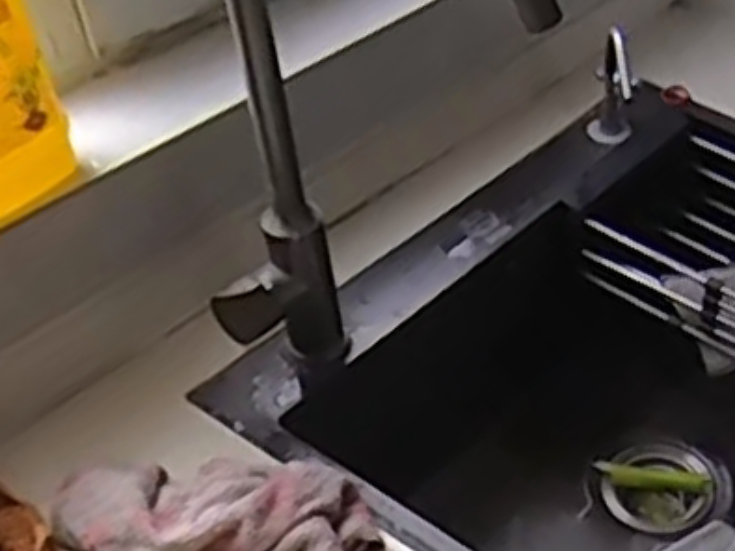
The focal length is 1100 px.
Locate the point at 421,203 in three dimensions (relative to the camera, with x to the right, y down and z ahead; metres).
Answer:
(0.061, -0.069, 1.120)

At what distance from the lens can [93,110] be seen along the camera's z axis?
1018 mm

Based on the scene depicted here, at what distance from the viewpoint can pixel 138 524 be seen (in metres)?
0.751

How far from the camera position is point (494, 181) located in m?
1.139

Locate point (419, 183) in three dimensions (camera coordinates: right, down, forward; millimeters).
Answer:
(61, -92, 1157)

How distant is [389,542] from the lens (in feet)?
2.538

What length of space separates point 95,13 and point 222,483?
41.3cm

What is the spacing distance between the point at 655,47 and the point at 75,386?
0.909 metres

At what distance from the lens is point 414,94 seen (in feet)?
3.780

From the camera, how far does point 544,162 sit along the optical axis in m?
1.164

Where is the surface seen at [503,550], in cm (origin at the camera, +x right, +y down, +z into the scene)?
(13.4, 26.9, 105.7)

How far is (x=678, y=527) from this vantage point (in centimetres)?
104.0

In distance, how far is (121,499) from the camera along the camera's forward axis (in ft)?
2.537

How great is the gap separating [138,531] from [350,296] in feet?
1.106

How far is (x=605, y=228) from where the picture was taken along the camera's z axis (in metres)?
1.089
